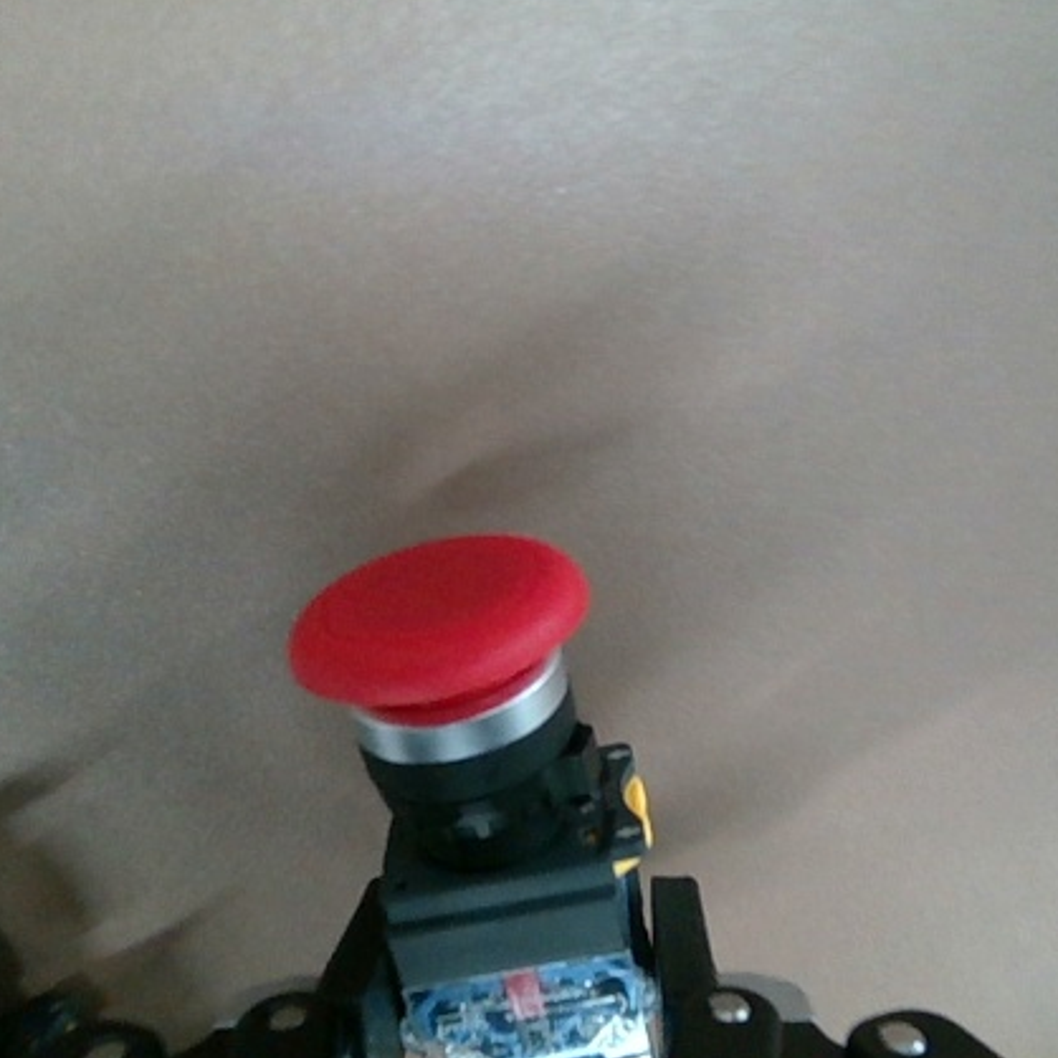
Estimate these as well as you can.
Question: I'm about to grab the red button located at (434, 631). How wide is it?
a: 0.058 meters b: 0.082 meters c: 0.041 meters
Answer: c

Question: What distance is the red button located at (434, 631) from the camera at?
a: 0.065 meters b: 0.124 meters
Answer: b

